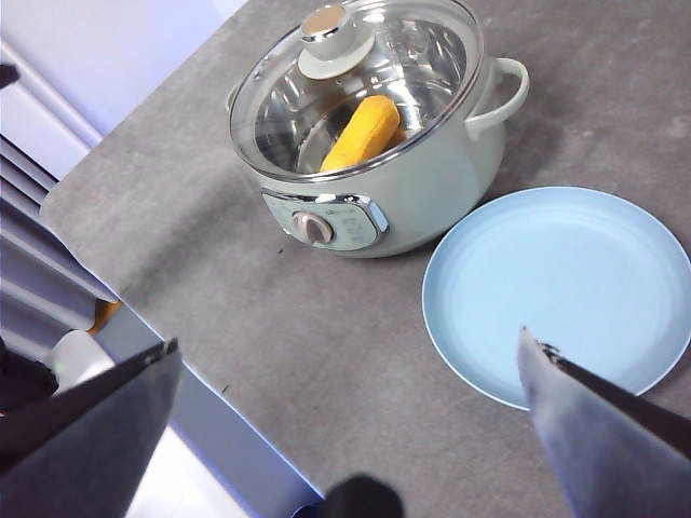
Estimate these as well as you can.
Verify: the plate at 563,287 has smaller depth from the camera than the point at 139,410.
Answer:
no
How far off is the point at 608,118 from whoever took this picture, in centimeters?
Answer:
It's about 48.2cm away.
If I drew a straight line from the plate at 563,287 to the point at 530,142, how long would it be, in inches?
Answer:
I'd say 6.8in.
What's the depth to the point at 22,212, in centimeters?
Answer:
The camera is 140.0cm from the point at 22,212.
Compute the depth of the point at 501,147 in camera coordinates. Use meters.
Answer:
That's 0.452m.
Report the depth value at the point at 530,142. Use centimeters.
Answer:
That's 49.9cm.
